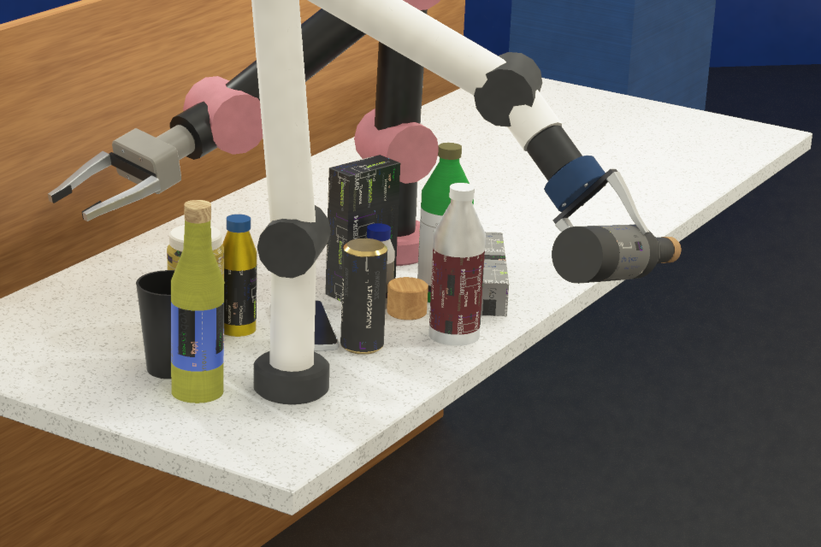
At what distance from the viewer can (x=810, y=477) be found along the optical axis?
374.3 centimetres

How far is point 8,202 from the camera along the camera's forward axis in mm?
2639

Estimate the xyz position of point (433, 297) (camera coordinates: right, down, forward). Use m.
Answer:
(0.028, 0.030, 2.450)

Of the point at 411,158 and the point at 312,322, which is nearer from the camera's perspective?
the point at 312,322

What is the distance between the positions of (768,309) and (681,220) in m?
1.650

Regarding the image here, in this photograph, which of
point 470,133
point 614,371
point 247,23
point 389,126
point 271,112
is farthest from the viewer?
point 614,371

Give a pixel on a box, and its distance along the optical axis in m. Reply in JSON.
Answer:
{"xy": [359, 208], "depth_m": 2.526}

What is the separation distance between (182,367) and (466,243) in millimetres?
384

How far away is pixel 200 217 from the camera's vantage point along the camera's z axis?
2.206 metres

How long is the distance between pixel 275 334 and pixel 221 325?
64mm

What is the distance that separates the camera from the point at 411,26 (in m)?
2.169

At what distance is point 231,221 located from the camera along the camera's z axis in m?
2.406

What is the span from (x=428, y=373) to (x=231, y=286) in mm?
267

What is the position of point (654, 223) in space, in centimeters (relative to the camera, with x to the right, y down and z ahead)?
(35.4, -7.3, 288.6)

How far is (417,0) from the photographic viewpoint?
100.89 inches

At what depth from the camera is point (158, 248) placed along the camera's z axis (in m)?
2.714

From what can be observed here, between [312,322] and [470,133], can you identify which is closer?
[312,322]

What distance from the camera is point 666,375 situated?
13.584 ft
